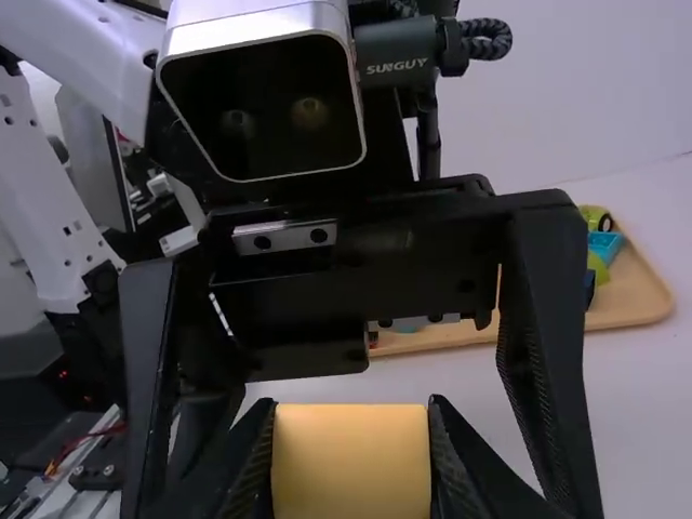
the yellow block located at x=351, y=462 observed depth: 8 cm
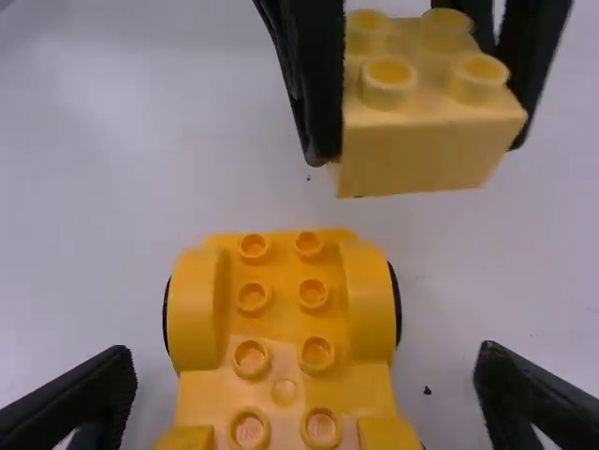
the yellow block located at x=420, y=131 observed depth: 6 cm
